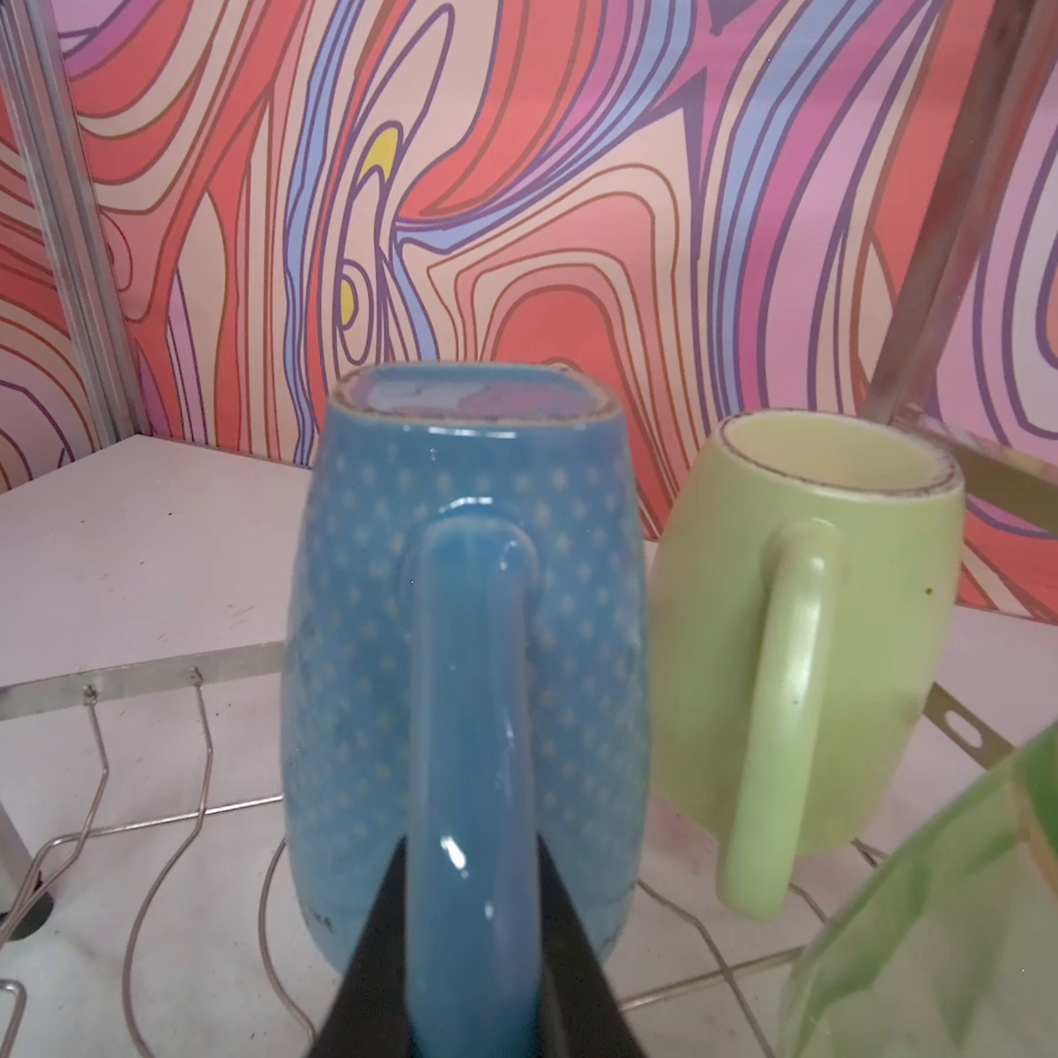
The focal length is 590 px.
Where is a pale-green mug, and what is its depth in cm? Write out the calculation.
Location: (803, 585)
Edges: (723, 903), (845, 416)
Span in pixels = sqrt((845 - 723)^2 + (903 - 416)^2) = 502 px
Real span: about 12.5 cm
Depth = focal length * real span / span in pixels = 590 * 12.5 / 502 = 14.7 cm
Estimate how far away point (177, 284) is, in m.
0.544
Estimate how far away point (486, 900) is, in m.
0.060
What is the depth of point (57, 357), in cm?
56.2
